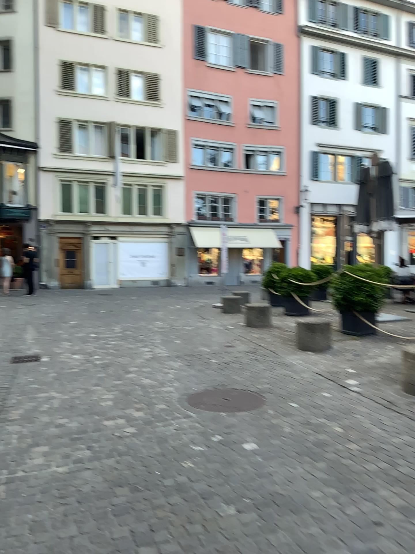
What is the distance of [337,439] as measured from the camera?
341 cm

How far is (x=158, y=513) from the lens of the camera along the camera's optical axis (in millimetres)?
2428

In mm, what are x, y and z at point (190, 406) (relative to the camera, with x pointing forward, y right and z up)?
(4094, -145, -1202)

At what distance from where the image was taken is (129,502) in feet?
8.36

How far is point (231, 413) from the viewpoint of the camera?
3.91m

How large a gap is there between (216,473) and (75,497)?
827 mm

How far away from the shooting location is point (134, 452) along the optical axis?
3.19 metres

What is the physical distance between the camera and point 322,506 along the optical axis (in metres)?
2.44

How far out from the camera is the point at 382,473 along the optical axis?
2.81 m

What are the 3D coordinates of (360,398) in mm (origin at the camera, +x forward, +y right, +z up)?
(4473, 1494, -1230)

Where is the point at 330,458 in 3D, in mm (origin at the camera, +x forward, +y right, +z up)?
(3051, 819, -1239)

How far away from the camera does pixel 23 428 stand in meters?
3.80

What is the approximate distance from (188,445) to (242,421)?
67cm

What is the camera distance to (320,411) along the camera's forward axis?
4074 mm
